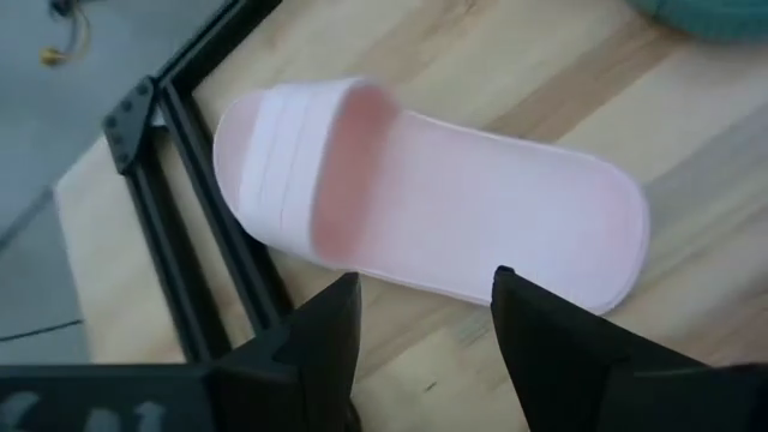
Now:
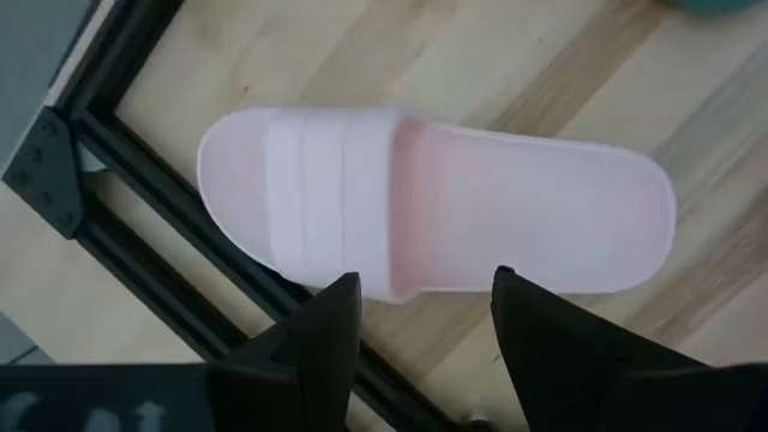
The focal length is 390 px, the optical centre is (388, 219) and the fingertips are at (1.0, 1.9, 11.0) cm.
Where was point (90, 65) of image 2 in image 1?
[186, 48]
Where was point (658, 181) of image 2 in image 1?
[631, 197]
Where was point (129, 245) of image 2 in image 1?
[154, 188]
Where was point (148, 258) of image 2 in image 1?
[164, 200]
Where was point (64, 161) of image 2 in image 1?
[141, 114]
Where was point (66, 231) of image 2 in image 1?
[119, 167]
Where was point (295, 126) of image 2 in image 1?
[282, 98]
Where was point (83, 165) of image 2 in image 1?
[153, 120]
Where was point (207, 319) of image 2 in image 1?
[181, 260]
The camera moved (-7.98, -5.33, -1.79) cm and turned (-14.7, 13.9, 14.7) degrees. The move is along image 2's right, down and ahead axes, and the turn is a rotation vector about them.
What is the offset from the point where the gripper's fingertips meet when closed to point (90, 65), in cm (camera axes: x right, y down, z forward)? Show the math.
Same point in image 1: (186, 48)
Lens distortion: small
Without the rotation = (186, 48) rotated by (14.7, -13.9, -14.7) degrees = (-78, -46)
Disparity in x = -78 − 90 = -168 px
Pixels from centre = -78 − 388 = -466 px
Depth = (focal length × move right − pixels from centre × move ahead) / disparity = (390 × (-7.98) − (-466) × (-1.79)) / (-168) = (-3112.2 − 834.14) / (-168) = -3946.34 / (-168) = 23.5 cm
Right of the camera ≈ -18.2 cm
Down from the camera ≈ -9.4 cm
From the fingertips = (right, down, depth) − fingertips = (-18.2, -9.4, 23.5) − (1.0, 1.9, 11.0) = (-19.2, -11.3, 12.5) cm
Would the fingertips close on that exact spot? no
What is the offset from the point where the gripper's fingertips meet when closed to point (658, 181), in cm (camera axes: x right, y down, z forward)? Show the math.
Same point in image 1: (631, 197)
Lens distortion: small
Without the rotation = (631, 197) rotated by (14.7, -13.9, -14.7) degrees = (501, 54)
Disparity in x = 501 − 658 = -157 px
Pixels from centre = 501 − 388 = 113 px
Depth = (focal length × move right − pixels from centre × move ahead) / disparity = (390 × (-7.98) − 113 × (-1.79)) / (-157) = (-3112.2 − (-202.27)) / (-157) = -2909.93 / (-157) = 18.5 cm
Right of the camera ≈ 13.0 cm
Down from the camera ≈ -1.8 cm
From the fingertips = (right, down, depth) − fingertips = (13.0, -1.8, 18.5) − (1.0, 1.9, 11.0) = (12.0, -3.7, 7.5) cm
Would the fingertips close on that exact spot? no
